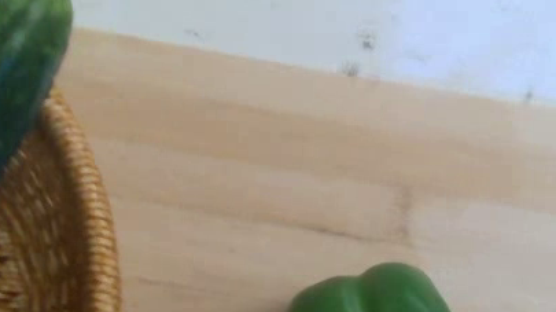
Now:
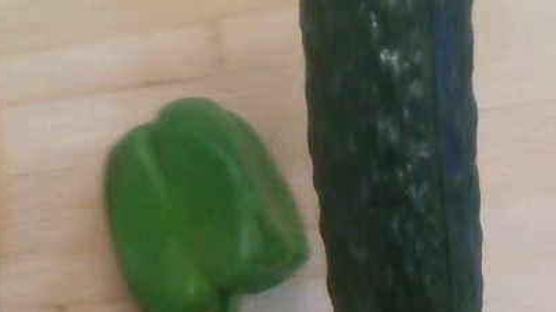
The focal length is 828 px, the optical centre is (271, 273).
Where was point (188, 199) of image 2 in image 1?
out of view
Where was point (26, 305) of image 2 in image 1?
out of view
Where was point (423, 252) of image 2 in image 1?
out of view
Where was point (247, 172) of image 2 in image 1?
out of view
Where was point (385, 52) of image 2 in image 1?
out of view
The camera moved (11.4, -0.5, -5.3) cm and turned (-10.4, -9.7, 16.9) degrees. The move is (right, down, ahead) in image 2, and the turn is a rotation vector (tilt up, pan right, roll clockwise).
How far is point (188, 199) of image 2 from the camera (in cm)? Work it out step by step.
Same point in image 1: out of view, so can't triangulate
Depth by eye ≈ 30.1 cm
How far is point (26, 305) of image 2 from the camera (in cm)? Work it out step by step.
Same point in image 1: out of view, so can't triangulate
Depth by eye ≈ 37.6 cm
